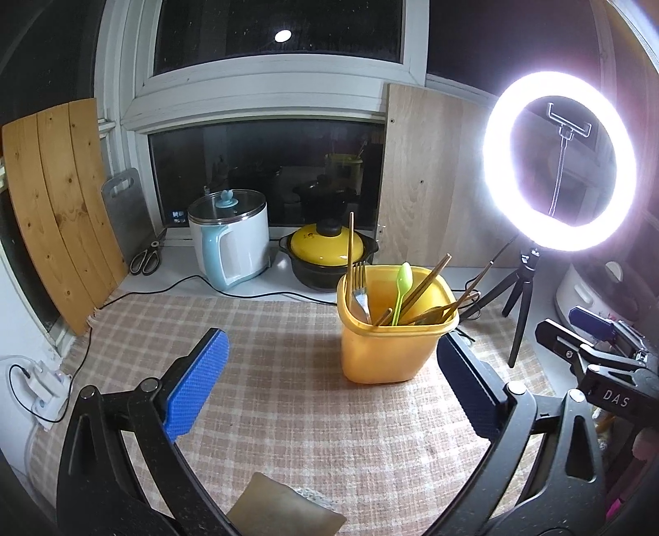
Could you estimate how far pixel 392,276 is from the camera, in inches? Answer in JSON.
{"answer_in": 13.4}

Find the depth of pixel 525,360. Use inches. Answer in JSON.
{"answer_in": 13.6}

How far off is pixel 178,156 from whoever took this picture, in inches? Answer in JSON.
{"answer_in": 20.9}

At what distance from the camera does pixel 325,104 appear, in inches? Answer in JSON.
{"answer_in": 17.4}

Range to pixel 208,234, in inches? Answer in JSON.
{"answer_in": 15.7}

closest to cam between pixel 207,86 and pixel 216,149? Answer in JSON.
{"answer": "pixel 207,86"}

